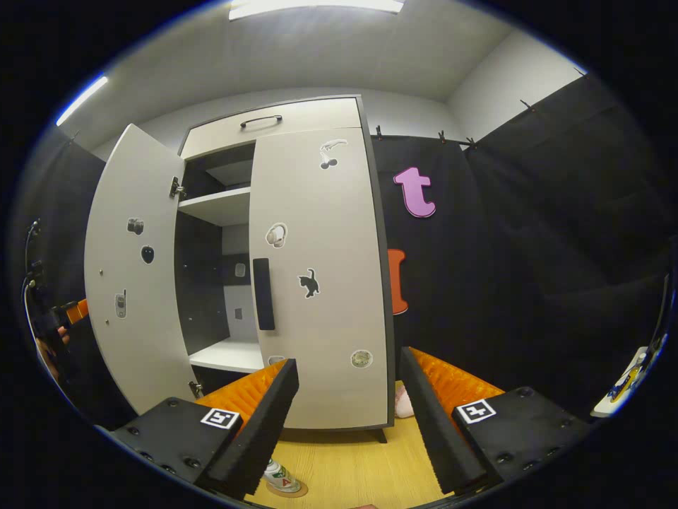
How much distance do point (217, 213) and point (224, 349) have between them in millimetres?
481

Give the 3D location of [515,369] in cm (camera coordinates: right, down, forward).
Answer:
(90.3, 66.1, 74.8)

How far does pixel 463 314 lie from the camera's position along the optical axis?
39.53 inches

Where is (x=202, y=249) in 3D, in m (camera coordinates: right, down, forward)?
(-0.453, -0.020, 0.653)

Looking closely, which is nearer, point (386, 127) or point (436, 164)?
point (436, 164)

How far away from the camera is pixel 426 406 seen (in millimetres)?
76

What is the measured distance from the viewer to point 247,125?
0.528 m

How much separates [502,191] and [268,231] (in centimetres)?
110.9

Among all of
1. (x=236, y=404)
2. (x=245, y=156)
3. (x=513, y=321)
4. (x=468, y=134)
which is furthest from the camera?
(x=468, y=134)

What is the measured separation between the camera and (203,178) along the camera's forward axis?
61.1 centimetres

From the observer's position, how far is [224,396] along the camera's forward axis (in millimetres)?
85

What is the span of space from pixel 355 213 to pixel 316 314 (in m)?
0.247

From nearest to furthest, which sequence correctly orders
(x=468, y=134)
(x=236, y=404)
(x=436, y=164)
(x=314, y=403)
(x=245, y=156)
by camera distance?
1. (x=236, y=404)
2. (x=314, y=403)
3. (x=245, y=156)
4. (x=436, y=164)
5. (x=468, y=134)

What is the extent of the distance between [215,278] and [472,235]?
119.8 centimetres

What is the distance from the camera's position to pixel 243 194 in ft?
1.652

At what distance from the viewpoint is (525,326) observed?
75.8 centimetres

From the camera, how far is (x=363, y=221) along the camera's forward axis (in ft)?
1.518

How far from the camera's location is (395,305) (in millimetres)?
1051

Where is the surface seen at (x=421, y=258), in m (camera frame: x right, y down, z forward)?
(0.408, 0.020, 1.059)

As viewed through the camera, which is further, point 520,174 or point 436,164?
point 436,164

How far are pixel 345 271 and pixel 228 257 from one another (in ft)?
1.934

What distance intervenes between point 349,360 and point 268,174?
0.504 m

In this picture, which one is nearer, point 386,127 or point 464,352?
point 464,352
